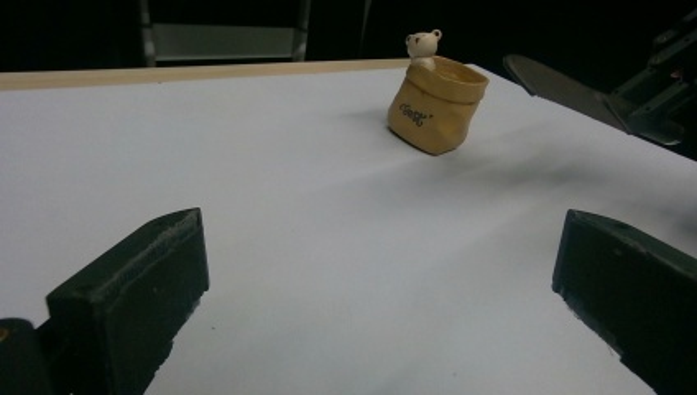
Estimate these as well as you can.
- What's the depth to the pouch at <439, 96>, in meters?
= 0.328
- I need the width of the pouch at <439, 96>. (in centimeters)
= 7.6
